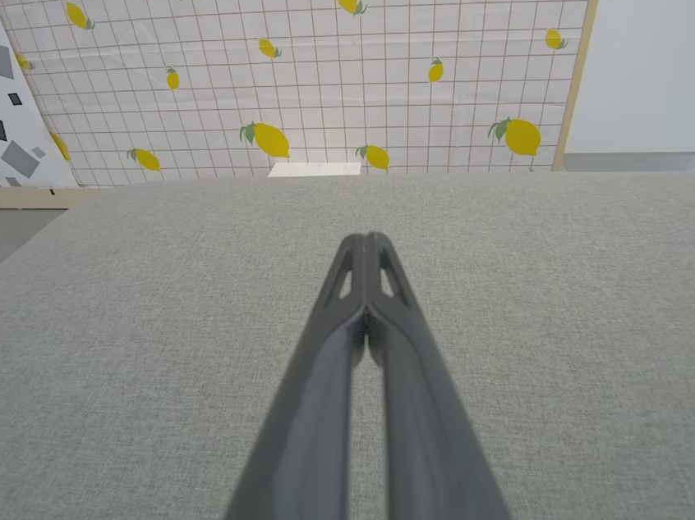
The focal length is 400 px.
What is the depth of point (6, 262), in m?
0.379
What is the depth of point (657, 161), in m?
1.093
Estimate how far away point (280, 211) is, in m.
0.397
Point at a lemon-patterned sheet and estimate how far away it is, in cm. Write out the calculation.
Location: (228, 57)
Edges: (21, 67), (577, 47)
Size in pixels = sqrt((577 - 21)^2 + (67 - 47)^2) = 556 px
Actual size ≈ 127.1 cm
Distance from the camera = focal length * actual size / size in pixels = 400 * 127.1 / 556 = 91.4 cm
